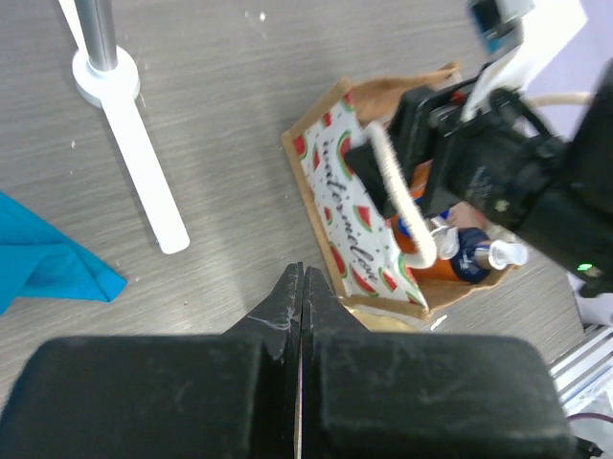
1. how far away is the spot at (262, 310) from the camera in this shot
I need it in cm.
around 9.7 centimetres
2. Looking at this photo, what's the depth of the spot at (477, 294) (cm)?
around 54.6 centimetres
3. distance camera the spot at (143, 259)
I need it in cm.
around 38.3 centimetres
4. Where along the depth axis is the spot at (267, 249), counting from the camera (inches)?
around 17.0 inches
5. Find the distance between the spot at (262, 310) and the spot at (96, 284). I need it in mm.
around 324 millimetres
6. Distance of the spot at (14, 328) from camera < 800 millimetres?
yes
